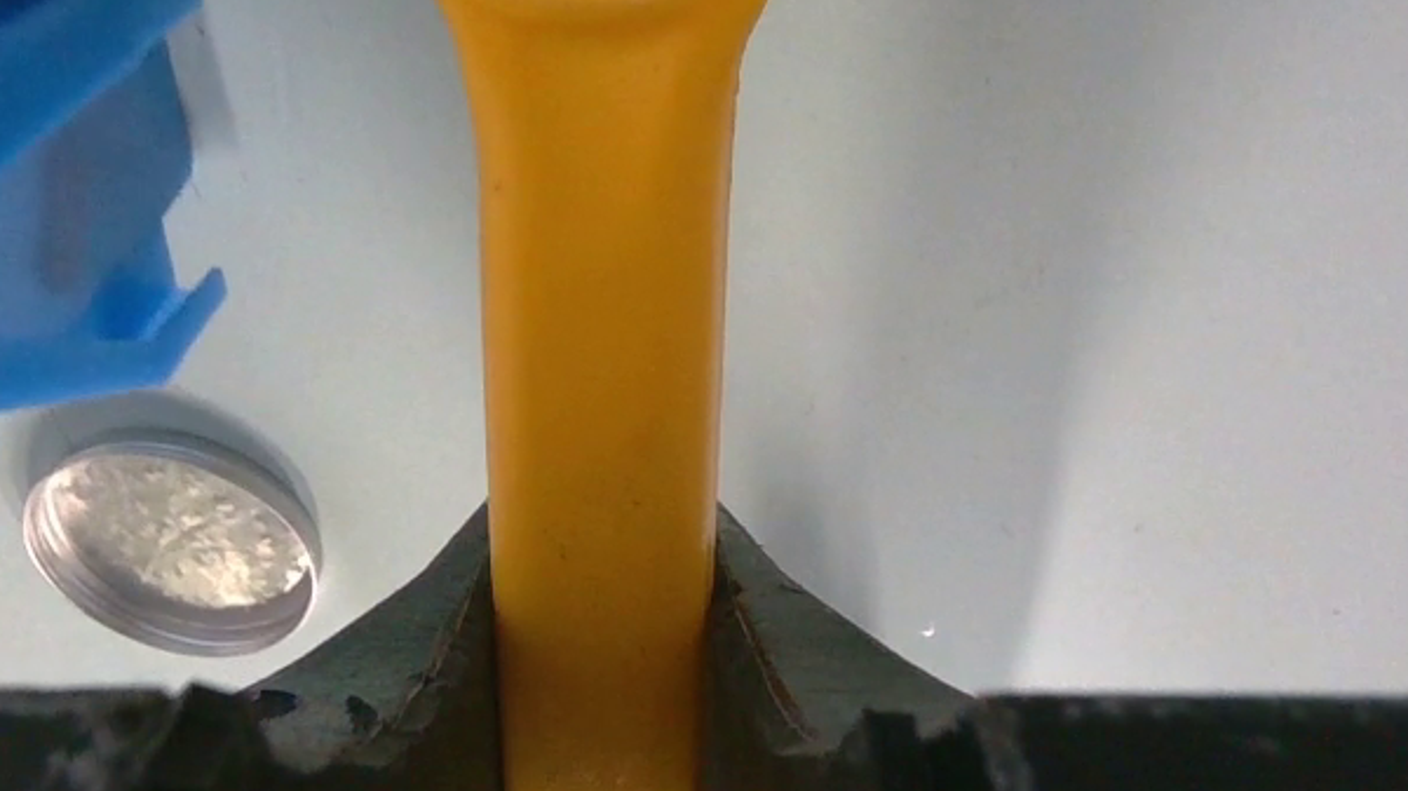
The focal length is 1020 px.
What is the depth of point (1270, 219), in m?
0.222
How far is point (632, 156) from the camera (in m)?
0.086
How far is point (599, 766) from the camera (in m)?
0.109
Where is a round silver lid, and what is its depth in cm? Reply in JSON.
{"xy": [172, 541], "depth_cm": 30.7}
